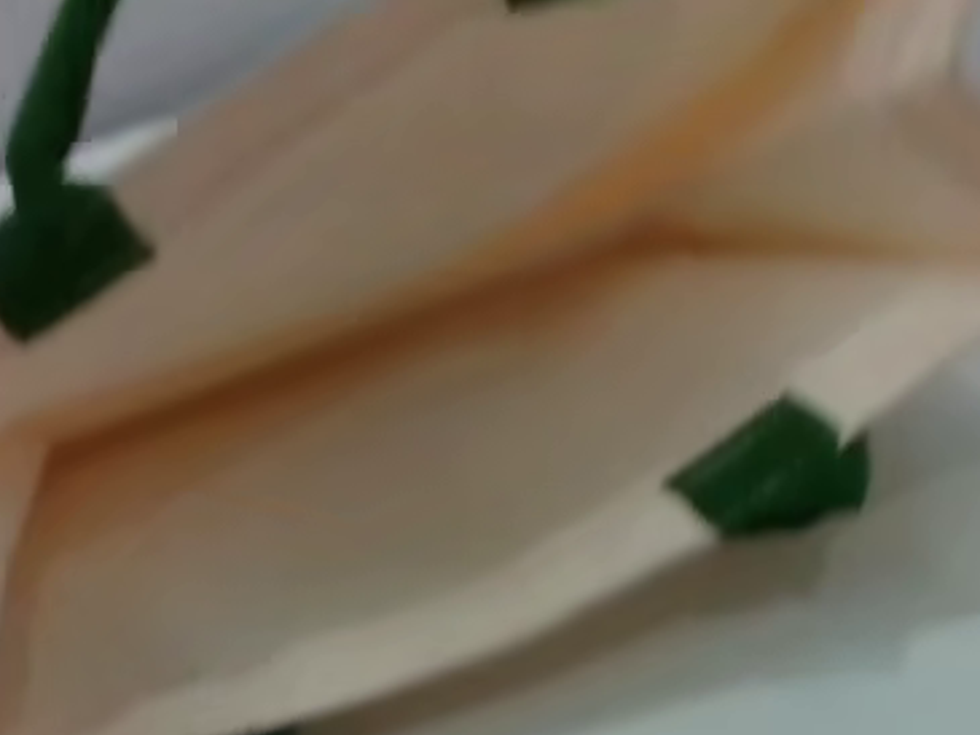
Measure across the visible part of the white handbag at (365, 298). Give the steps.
Actual size ≈ 15.8 cm
Edges: (228, 96), (575, 606)
Size in the image = √((575 − 228)² + (606 − 96)²) = 617 px
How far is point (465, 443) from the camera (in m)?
0.47
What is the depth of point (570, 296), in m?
0.48
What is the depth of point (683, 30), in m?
0.42
